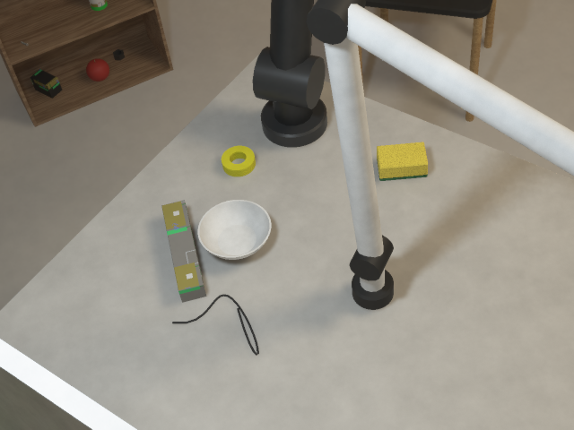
### At what distance from the camera does the roll of tape appear?
1.69 meters

### At what distance from the camera does the box located at (x=183, y=252) appear?
1.55 meters

### At what distance from the camera does the bowl appear?
1.62 meters

### How far should the jaws open to grab the bowl?
0.12 meters

### How wide does the box located at (x=183, y=252) measure?
0.04 meters

### i wonder if the roll of tape is wider than 0.14 meters
Write 1 for yes and 0 for no.
0

